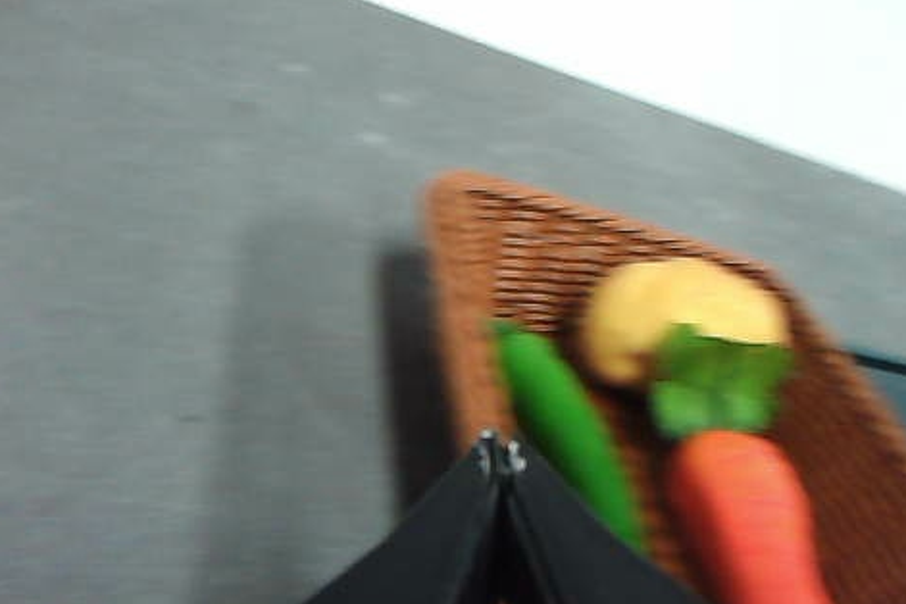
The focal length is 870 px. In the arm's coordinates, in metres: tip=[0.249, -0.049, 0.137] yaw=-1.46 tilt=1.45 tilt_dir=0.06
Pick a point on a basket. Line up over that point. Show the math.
Basket: at (506, 258)
Going straight down, the gripper lands: below the image
Gap right in the image: about 0.036 m
Gap up in the image: about 0.245 m
Image right, in the arm's axes = (cos(yaw), sin(yaw)) = (cos(-1.46), sin(-1.46)) = (0.111, -0.994)
Image up, in the arm's axes = (-sin(yaw), cos(yaw)) = (0.994, 0.111)
Move = gap right * image right + gap up * image up = 0.036 * (0.111, -0.994) + 0.245 * (0.994, 0.111) = (0.248, -0.009) m
Target = tip + move = (0.249, -0.049) + (0.248, -0.009) = (0.497, -0.058) m
Length of the move = sqrt(0.248^2 + (-0.009)^2) = 0.248 m
Lined up before moving (within 0.02 m)? 0.248 >= 0.02, so no
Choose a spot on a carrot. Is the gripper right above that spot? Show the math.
Carrot: at (747, 526)
Going straight down, the gripper lands: below the image
Gap right in the image: about 0.123 m
Gap up in the image: about 0.115 m
Image right, in the arm's axes = (cos(yaw), sin(yaw)) = (cos(-1.46), sin(-1.46)) = (0.111, -0.994)
Image up, in the arm's axes = (-sin(yaw), cos(yaw)) = (0.994, 0.111)
Move = gap right * image right + gap up * image up = 0.123 * (0.111, -0.994) + 0.115 * (0.994, 0.111) = (0.128, -0.109) m
Target = tip + move = (0.249, -0.049) + (0.128, -0.109) = (0.377, -0.158) m
Length of the move = sqrt(0.128^2 + (-0.109)^2) = 0.168 m
Lined up (within 0.02 m)? 0.168 >= 0.02, so no
